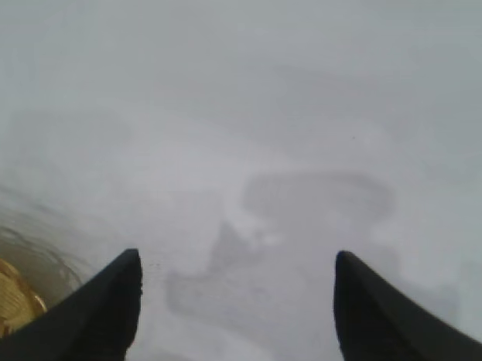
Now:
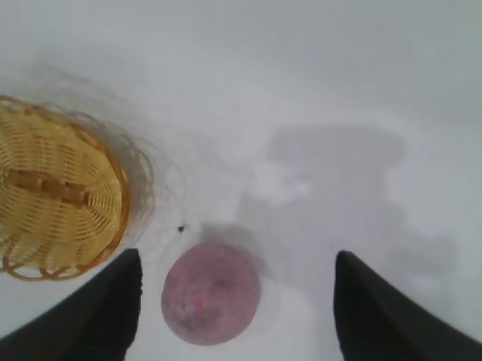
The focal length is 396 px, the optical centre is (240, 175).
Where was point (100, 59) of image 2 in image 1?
[27, 167]
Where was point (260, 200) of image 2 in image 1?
[209, 322]
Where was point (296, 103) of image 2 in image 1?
[242, 206]
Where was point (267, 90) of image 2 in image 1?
[209, 193]
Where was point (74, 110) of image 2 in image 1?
out of view
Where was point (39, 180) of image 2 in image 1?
out of view
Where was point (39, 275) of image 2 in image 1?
out of view
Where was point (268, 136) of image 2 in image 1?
[213, 245]
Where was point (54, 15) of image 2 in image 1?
out of view
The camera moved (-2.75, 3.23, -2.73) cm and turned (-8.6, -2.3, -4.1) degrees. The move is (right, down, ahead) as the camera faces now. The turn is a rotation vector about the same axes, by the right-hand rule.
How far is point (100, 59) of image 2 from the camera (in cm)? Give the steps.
In image 1: (27, 167)
Lens distortion: small
Without the rotation = (27, 167) rotated by (8.6, 2.3, 4.1) degrees = (47, 93)
Disparity in x = 47 - 100 = -53 px
Pixels from centre = 47 - 240 = -193 px
Depth = (focal length · move right - pixels from centre · move ahead) / disparity = (396 · (-2.75) - (-193) · (-2.73)) / (-53) = (-1089 - 526.89) / (-53) = -1615.89 / (-53) = 30.5 cm
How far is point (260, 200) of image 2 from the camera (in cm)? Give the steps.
In image 1: (209, 322)
Lens distortion: small
Without the rotation = (209, 322) rotated by (8.6, 2.3, 4.1) degrees = (218, 255)
Disparity in y = 255 - 200 = 55 px
Pixels from centre = 255 - 175 = 80 px
Depth = (focal length · move down - pixels from centre · move ahead) / disparity = (396 · 3.23 - 80 · (-2.73)) / 55 = (1279.08 - (-218.4)) / 55 = 1497.48 / 55 = 27.2 cm
